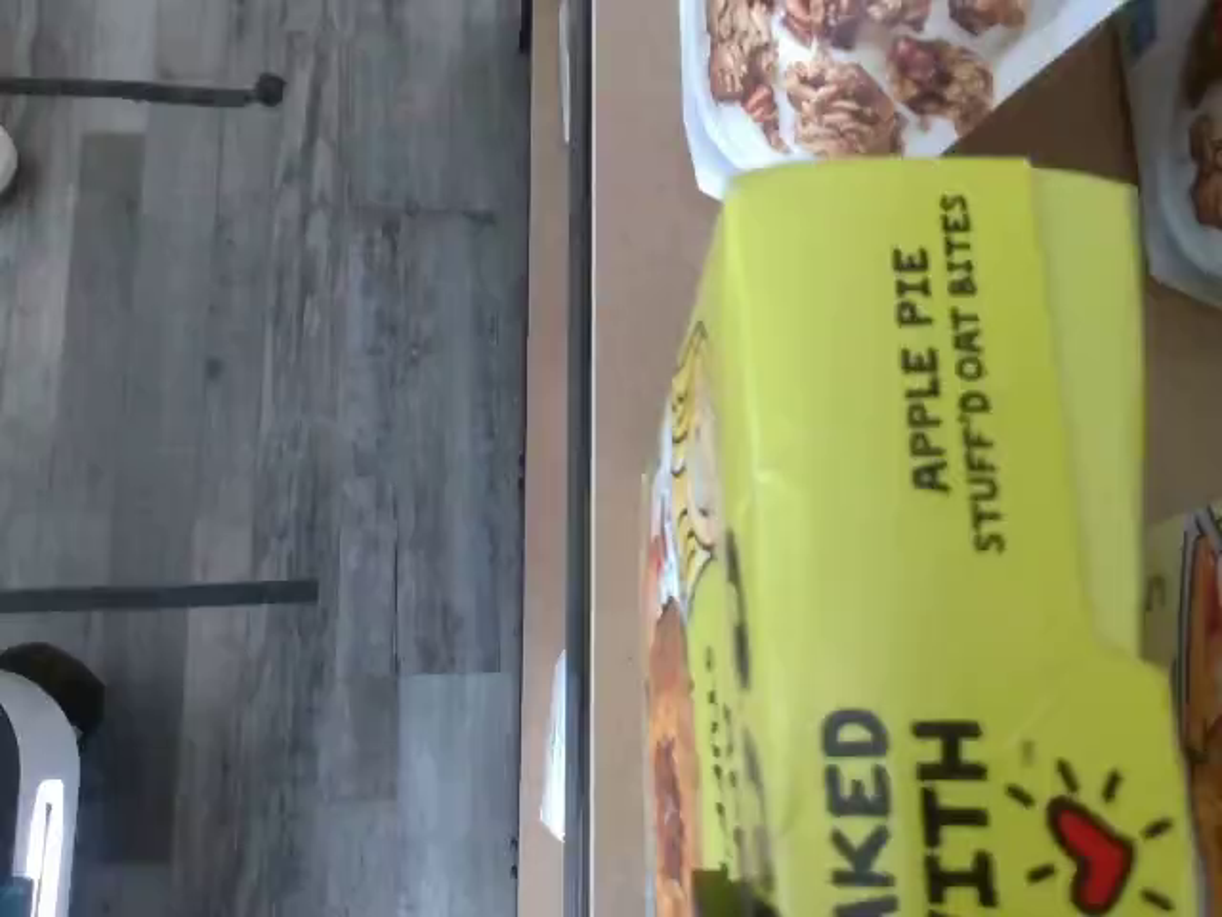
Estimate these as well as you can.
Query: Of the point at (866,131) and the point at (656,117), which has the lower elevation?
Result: point at (656,117)
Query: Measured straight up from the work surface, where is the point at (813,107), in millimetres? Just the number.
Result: 54
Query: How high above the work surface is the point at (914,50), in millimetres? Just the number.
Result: 84
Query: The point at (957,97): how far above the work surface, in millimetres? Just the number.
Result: 81
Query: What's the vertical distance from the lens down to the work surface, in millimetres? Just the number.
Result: 268
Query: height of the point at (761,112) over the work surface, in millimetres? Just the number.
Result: 41
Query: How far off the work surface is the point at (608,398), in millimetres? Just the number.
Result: 0
